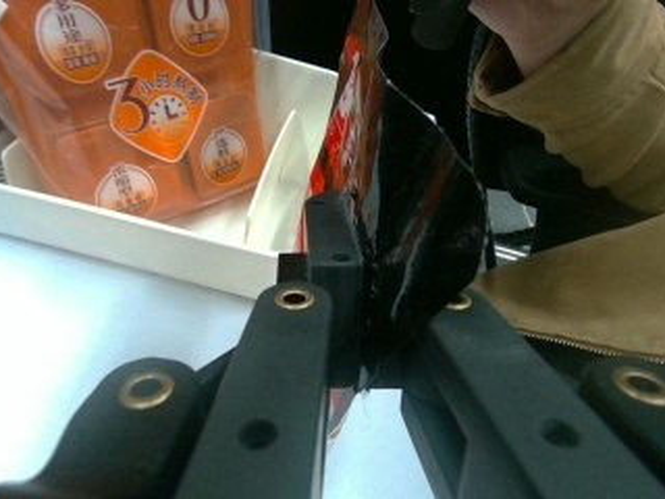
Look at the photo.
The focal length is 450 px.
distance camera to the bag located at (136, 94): 0.23 m
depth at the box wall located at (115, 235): 0.24 m
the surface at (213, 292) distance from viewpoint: 0.27 m
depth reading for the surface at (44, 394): 0.20 m
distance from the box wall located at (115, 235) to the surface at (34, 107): 0.07 m
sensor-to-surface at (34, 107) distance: 0.21 m
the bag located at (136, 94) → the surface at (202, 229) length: 0.09 m
